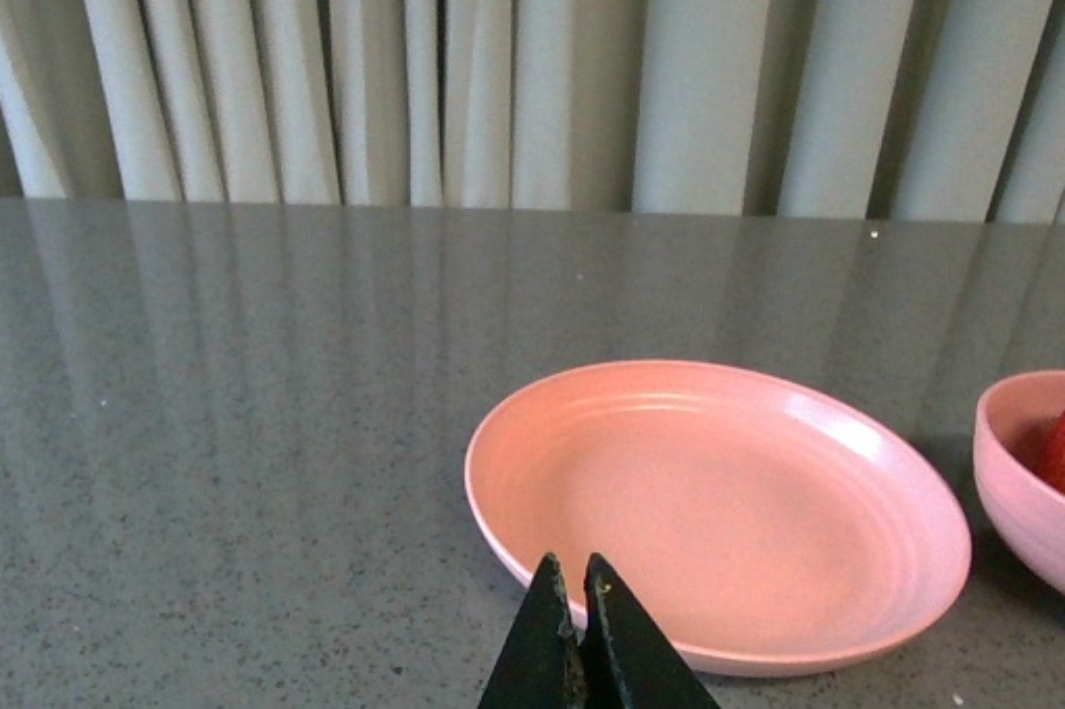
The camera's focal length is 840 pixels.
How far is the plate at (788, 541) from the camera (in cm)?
31.4
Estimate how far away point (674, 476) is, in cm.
37.6
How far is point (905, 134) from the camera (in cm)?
71.9
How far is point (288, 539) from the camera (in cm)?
34.1
